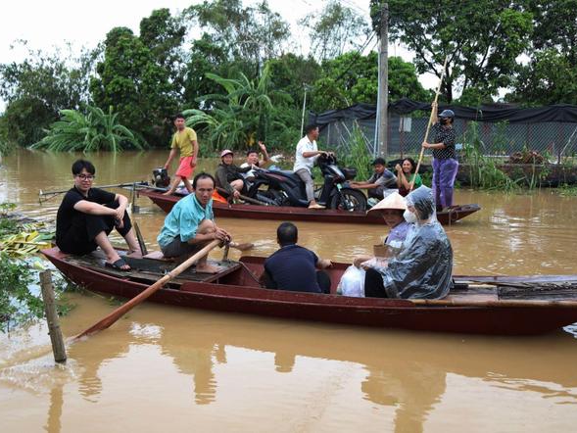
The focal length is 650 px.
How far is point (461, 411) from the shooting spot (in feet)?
13.6

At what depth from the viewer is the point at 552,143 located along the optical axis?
49.6ft

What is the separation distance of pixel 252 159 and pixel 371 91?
15.8 meters

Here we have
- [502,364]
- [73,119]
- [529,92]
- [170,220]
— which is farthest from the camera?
[73,119]

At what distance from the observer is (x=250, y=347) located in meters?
5.29

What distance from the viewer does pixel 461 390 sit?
447cm

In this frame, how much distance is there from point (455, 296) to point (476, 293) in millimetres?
200

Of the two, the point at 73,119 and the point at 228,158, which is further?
the point at 73,119

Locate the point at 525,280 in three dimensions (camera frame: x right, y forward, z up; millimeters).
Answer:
(2007, 5472, -543)

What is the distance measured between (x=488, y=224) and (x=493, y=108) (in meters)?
5.89

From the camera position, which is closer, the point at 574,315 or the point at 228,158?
the point at 574,315

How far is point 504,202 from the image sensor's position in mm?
12993

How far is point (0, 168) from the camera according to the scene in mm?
21304

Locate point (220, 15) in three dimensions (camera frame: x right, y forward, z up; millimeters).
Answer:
(-3452, 33358, 10290)

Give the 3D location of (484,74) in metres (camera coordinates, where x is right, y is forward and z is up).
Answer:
(7.86, 25.97, 5.68)

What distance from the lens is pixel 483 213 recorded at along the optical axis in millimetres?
11696

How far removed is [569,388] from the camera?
4.46 metres

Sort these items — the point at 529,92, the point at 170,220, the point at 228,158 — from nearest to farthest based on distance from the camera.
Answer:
the point at 170,220 → the point at 228,158 → the point at 529,92

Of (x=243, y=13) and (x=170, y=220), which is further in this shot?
(x=243, y=13)

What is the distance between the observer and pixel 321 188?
36.2 ft

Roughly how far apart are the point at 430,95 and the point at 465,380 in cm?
2407

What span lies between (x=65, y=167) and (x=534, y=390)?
2085 cm

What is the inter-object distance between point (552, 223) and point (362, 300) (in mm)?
6421
